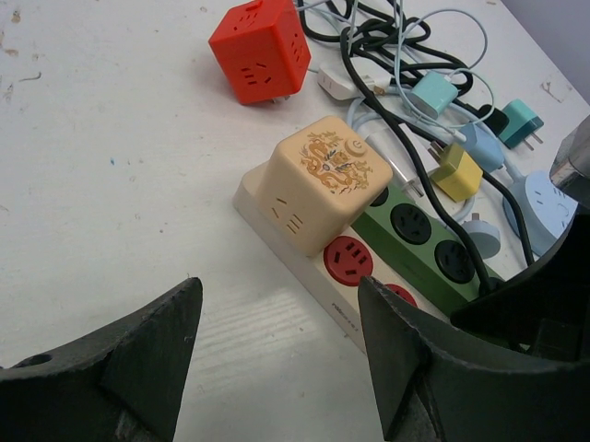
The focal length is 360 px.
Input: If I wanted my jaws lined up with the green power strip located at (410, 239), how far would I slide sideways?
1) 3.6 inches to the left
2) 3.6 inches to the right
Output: 2
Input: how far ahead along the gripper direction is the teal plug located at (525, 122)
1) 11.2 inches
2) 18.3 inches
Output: 1
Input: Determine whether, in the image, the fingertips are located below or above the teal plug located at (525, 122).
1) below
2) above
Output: 1
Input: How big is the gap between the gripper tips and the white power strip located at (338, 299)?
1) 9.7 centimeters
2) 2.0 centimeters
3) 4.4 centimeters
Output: 1
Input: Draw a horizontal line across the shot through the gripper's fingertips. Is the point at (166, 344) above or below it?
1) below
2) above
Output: 1
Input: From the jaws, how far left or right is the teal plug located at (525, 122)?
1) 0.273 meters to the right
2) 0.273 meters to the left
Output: 1
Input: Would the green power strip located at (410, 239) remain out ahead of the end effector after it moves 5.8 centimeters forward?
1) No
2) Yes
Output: 2
